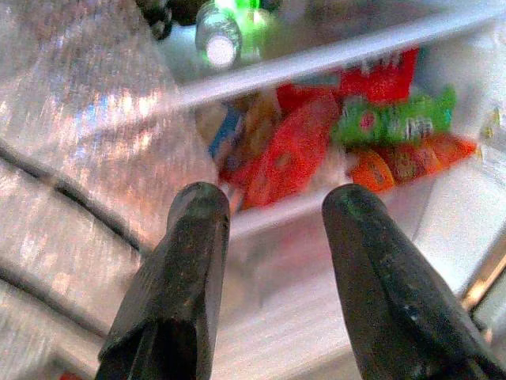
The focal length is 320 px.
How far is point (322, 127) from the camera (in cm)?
49.2
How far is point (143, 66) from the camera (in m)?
0.248
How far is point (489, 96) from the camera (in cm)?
45.2
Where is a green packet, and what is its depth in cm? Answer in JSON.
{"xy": [390, 123], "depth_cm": 49.1}
